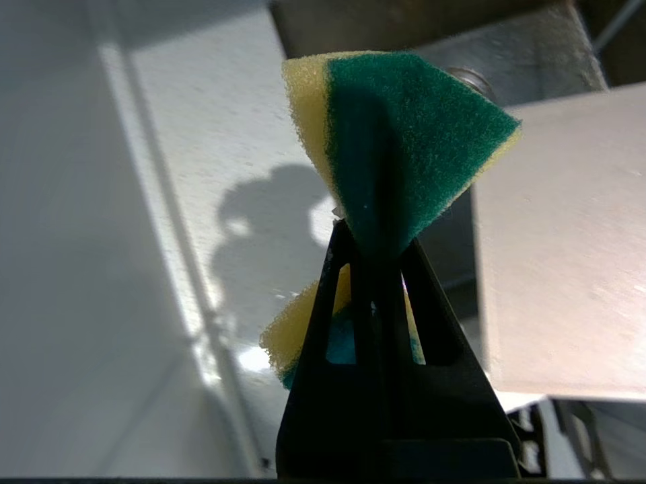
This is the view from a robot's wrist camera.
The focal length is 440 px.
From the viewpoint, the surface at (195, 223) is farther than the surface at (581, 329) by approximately 16.3 cm.
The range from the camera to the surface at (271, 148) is 48.1 cm.
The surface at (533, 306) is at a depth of 31.9 cm.
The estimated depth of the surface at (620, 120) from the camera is 31.3 cm.
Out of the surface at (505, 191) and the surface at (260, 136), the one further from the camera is the surface at (260, 136).
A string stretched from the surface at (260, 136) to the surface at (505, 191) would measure 26.8 cm.
